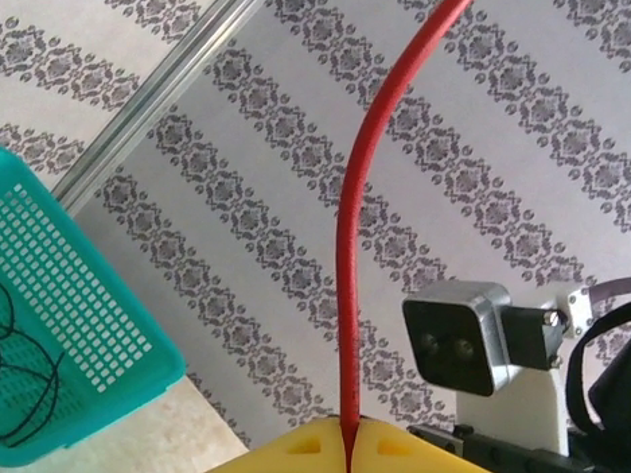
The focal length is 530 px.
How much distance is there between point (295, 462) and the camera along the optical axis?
7.4 centimetres

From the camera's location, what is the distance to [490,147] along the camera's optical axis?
2.325 feet

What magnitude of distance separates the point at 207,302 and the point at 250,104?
0.31 meters

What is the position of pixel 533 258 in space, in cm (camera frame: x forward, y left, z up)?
(69.8, -29.4, -2.9)

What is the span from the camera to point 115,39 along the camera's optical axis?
703 millimetres

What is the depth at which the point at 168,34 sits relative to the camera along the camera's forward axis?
0.77m

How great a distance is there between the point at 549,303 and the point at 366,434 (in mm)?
146

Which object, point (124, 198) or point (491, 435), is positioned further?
point (124, 198)

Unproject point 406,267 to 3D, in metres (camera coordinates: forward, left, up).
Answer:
(0.746, -0.130, -0.044)

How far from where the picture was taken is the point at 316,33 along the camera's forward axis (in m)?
0.77

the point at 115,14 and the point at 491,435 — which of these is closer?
the point at 491,435

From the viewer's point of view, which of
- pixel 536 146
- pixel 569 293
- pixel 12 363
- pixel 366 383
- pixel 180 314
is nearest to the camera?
pixel 569 293

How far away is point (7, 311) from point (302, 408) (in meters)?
0.41

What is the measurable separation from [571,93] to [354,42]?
0.30m

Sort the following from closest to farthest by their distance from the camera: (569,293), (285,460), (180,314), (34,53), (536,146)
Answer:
1. (285,460)
2. (569,293)
3. (34,53)
4. (536,146)
5. (180,314)

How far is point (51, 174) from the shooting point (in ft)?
2.72

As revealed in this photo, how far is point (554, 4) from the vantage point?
679 mm

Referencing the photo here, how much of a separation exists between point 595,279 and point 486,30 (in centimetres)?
36.2

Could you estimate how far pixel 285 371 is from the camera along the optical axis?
2.619ft

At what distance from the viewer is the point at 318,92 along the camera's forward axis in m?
0.77

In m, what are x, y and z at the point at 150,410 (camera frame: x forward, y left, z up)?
(0.653, 0.203, -0.214)

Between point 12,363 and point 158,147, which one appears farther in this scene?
point 158,147

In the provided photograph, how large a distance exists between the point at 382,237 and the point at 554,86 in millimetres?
303
